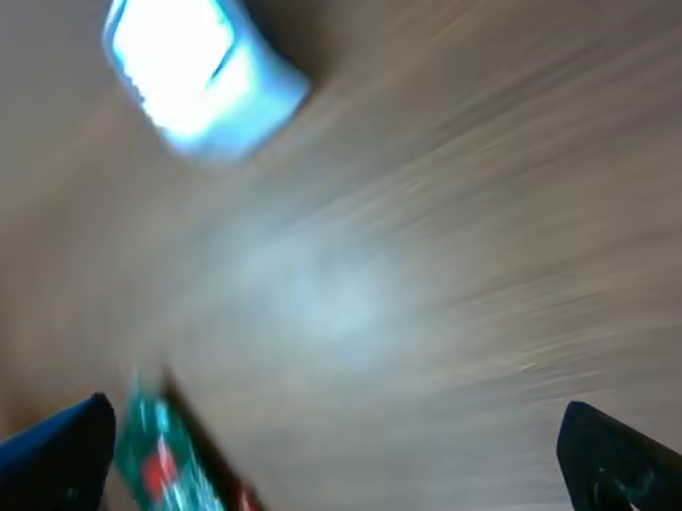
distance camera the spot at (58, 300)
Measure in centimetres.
roughly 56.6 cm
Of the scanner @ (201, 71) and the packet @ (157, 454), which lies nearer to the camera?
the scanner
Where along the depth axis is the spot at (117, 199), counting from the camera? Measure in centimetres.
roughly 48.7 cm
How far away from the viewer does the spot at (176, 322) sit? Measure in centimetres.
roughly 45.4 cm
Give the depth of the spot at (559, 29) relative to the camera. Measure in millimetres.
roughly 262 mm
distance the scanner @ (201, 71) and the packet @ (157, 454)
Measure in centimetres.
roughly 36.9 cm
